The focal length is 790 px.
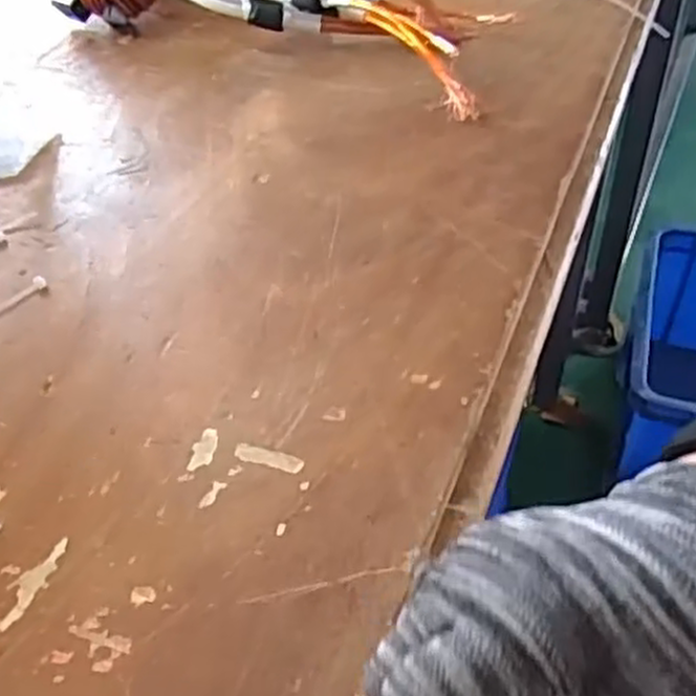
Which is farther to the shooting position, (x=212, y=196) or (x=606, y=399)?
(x=606, y=399)

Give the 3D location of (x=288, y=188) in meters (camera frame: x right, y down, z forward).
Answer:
(-0.041, -0.105, 0.522)

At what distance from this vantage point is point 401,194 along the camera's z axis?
505 mm

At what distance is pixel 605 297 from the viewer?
1.438m

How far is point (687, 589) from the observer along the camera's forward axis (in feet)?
0.721

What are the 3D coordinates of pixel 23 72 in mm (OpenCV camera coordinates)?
(-290, -244, 683)

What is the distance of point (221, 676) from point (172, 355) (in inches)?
7.07

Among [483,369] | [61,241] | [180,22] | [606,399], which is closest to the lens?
[483,369]

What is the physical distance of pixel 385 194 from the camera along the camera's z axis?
50.5cm

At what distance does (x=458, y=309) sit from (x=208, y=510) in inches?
6.76

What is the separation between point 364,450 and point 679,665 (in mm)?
171

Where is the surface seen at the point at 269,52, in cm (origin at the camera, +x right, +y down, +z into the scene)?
(-7.0, -25.3, 68.2)

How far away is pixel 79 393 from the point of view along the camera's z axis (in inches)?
15.33

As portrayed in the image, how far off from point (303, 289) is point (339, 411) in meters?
0.093

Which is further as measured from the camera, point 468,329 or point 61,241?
point 61,241

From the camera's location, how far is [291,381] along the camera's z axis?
0.390 metres

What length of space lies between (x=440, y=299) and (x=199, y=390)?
0.137 meters

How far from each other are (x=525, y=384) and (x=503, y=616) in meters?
0.212

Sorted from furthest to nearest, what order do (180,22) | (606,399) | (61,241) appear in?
(606,399)
(180,22)
(61,241)

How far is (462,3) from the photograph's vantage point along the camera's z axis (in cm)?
71.9

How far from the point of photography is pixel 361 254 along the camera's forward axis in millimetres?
464

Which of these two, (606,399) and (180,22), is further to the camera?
(606,399)

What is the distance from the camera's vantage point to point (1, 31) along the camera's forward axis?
2.597 ft
